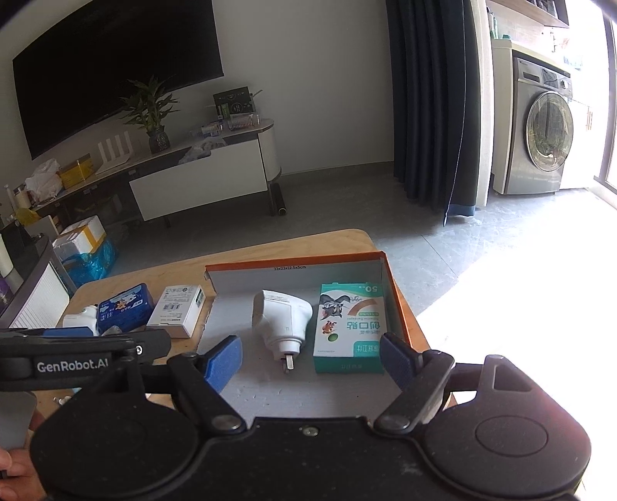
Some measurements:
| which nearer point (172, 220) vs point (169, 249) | Point (169, 249). |
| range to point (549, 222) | 1.10 m. |
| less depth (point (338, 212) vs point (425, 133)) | Point (425, 133). |
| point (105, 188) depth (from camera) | 1.19 m. |
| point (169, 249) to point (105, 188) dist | 0.53 m. |
